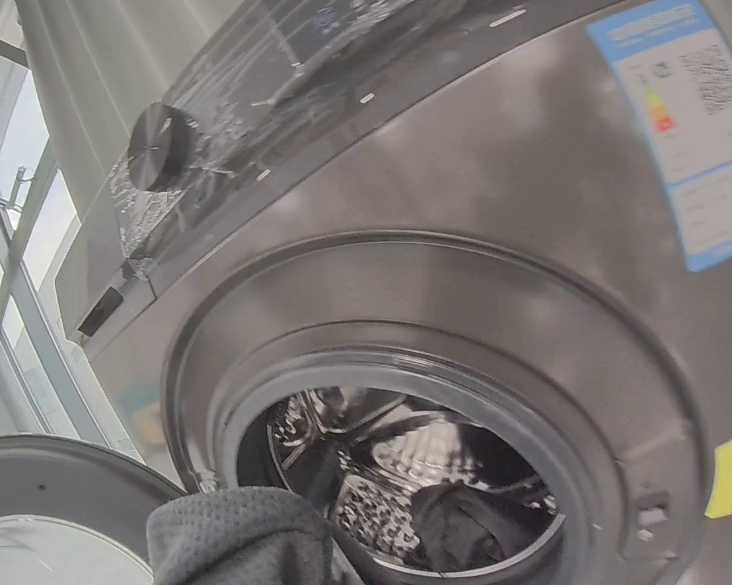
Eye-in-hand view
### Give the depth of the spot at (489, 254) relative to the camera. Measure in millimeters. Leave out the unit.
162

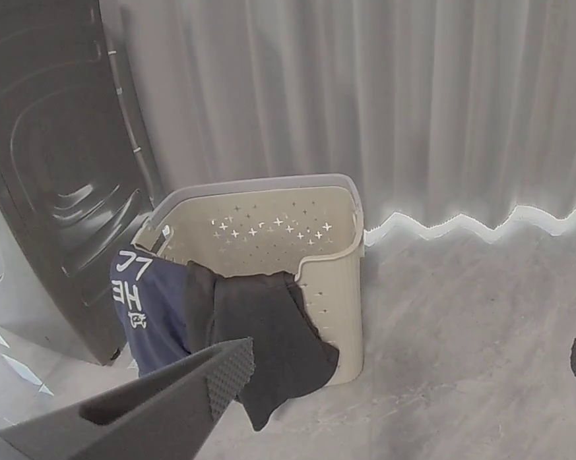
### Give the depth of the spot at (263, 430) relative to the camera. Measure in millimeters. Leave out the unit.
645

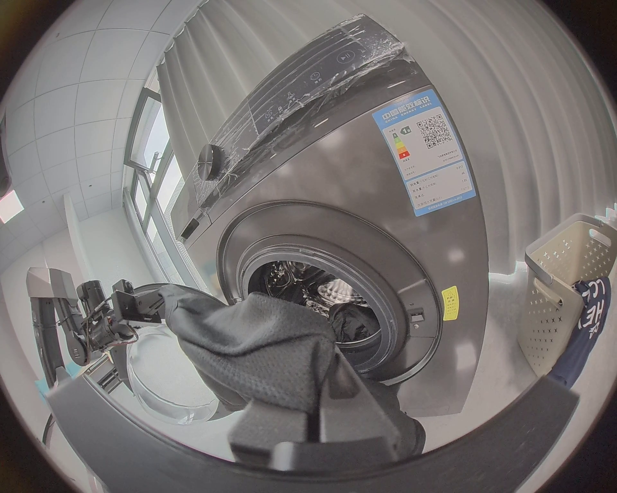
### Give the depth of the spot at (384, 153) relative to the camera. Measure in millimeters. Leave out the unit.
139

